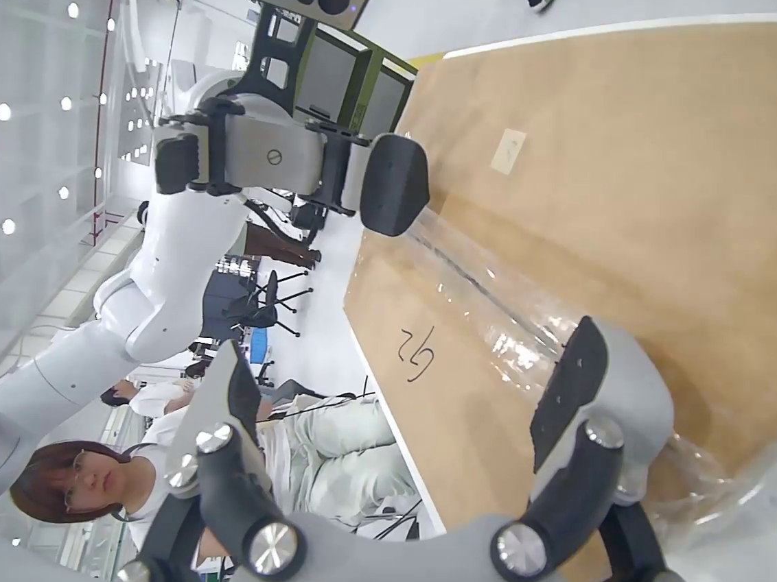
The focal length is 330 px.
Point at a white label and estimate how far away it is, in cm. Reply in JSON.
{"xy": [511, 141], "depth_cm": 15.9}
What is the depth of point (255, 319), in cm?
344.3
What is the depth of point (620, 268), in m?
0.11
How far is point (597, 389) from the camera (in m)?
0.07
